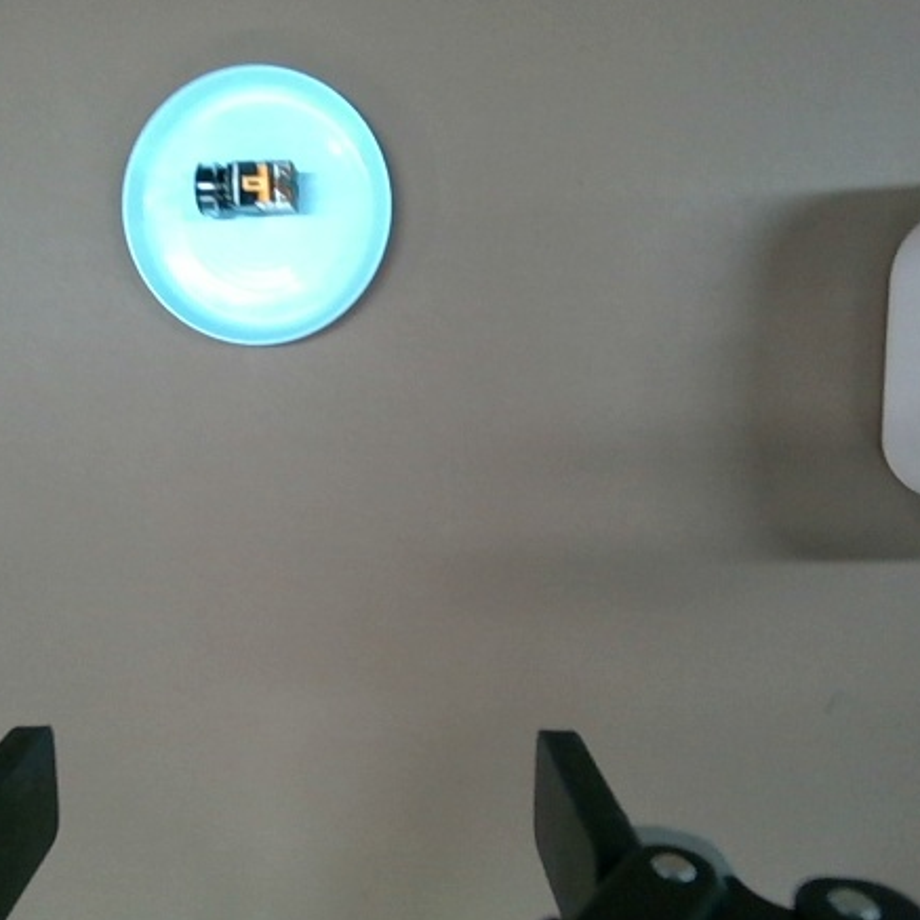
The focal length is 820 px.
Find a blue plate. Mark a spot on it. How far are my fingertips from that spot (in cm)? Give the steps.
Where the fingertips would meet: at (296, 774), depth ≈ 16.4 cm
Blue plate: at (272, 278), depth ≈ 57.6 cm
Ahead = object depth − fingertip depth = 57.6 − 16.4 = 41.2 cm
Right of the fingertips ≈ -4.3 cm
Down from the fingertips ≈ -19.4 cm
Straight-line distance = √(ahead² + right² + down²) = √(41.2² + (-4.3)² + (-19.4)²) = 45.7 cm
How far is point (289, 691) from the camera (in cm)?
62.5
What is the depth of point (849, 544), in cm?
58.1
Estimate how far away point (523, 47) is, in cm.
54.8
